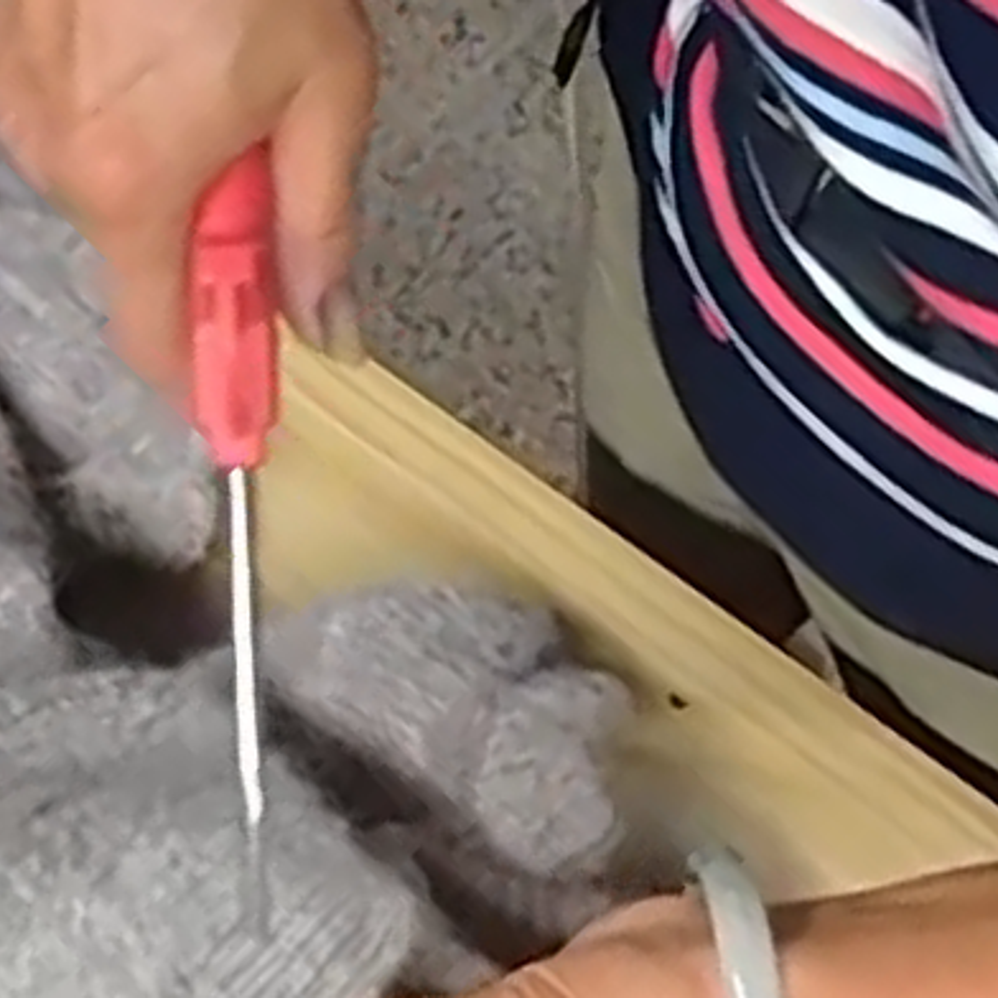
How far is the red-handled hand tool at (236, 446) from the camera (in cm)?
32.7
